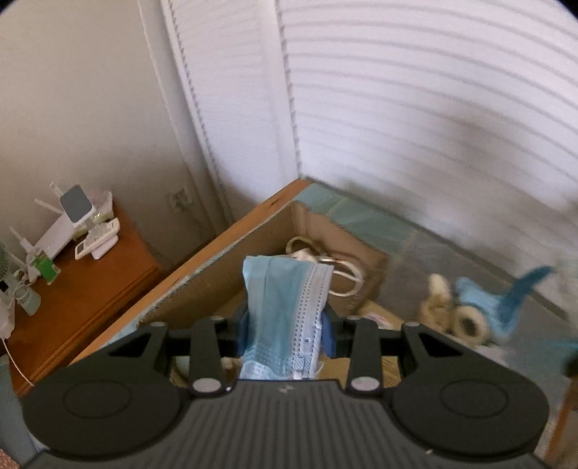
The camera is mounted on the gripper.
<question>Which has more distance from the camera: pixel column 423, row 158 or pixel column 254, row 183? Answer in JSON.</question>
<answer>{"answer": "pixel column 254, row 183"}</answer>
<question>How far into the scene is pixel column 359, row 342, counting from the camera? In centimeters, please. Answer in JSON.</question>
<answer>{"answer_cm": 8.8}</answer>
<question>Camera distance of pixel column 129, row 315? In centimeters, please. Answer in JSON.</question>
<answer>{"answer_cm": 31.5}</answer>
